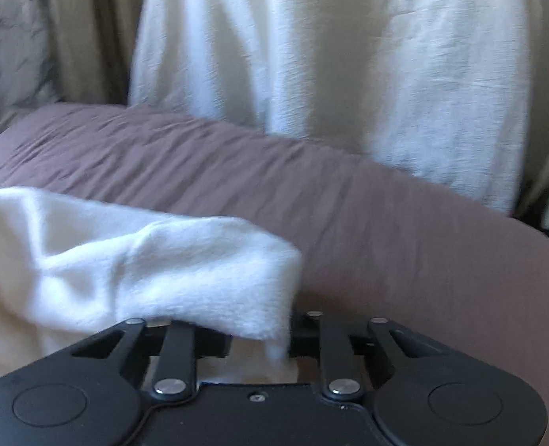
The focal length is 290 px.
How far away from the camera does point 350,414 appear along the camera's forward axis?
4.9cm

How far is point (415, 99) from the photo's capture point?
1.180ft

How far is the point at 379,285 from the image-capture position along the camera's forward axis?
0.665 ft

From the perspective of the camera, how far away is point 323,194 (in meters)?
0.26

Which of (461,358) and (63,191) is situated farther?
(63,191)

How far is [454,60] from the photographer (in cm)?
30.6

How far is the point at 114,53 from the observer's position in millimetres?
734

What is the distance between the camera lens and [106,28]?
25.94 inches

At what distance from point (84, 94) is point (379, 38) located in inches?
33.13

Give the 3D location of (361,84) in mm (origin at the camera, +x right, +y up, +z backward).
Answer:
(127, 199, -383)

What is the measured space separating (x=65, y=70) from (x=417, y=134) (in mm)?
933

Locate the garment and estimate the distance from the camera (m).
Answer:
(120, 265), 0.101 m

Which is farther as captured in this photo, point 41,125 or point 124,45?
point 124,45

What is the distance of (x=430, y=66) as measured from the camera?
326mm

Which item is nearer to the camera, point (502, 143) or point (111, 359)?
point (111, 359)

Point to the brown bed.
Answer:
(397,238)

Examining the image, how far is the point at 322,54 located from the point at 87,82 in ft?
2.48

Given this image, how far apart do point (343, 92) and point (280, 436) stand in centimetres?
42.6

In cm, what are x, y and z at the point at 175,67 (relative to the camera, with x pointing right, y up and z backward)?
(-20.5, 33.2, -54.3)
